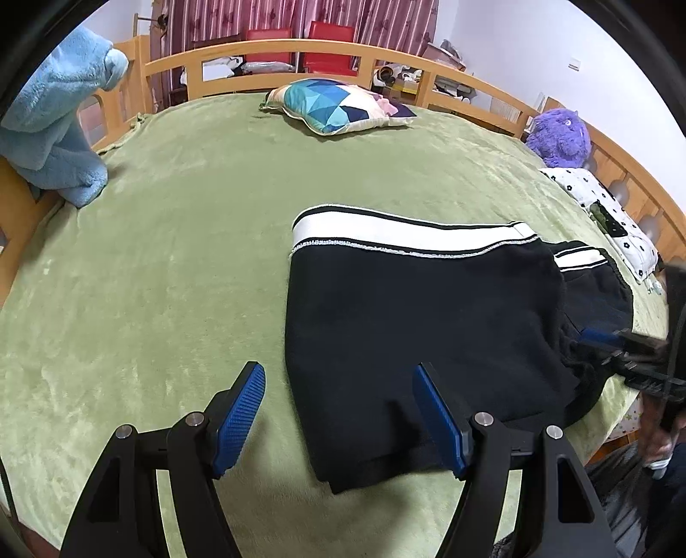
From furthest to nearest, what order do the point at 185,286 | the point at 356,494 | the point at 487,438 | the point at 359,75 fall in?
the point at 359,75
the point at 185,286
the point at 356,494
the point at 487,438

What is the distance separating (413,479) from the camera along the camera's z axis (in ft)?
0.518

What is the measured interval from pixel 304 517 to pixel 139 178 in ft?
1.903

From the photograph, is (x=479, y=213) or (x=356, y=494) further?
(x=479, y=213)

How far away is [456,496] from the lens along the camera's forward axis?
0.488ft

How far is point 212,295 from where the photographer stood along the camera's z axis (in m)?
0.234

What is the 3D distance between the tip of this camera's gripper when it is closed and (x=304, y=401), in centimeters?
4.8

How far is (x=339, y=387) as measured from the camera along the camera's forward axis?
160 millimetres

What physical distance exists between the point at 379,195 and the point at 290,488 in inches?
15.13

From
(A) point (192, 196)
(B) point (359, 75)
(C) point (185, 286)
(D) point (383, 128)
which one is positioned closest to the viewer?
(C) point (185, 286)

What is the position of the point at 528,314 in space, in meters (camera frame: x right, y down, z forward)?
(0.176, 0.014, 0.200)

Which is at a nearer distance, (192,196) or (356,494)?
(356,494)

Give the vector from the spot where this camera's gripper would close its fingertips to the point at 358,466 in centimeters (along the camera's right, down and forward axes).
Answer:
(1.1, 5.8, -0.4)

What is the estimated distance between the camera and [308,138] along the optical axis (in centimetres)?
50.2

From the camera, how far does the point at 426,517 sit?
0.139 metres

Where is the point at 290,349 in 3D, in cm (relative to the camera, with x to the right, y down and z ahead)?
(-3.4, 3.5, 18.3)

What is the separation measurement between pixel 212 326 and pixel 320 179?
0.940 feet

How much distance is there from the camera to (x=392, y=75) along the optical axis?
1.364m

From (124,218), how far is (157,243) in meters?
0.121

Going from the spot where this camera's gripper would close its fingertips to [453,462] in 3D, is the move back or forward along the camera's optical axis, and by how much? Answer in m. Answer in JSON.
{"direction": "back", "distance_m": 0.066}

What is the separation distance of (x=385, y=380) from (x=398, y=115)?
0.720m

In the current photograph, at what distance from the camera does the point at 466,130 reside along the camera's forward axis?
82.2 centimetres

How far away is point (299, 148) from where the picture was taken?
1.520 feet

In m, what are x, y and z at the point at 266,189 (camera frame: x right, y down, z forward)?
(-0.105, -0.160, 0.354)

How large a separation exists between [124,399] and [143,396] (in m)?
0.022

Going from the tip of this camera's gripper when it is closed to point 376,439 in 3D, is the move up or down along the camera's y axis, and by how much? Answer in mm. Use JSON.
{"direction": "down", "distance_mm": 45}

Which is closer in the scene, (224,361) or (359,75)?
(224,361)
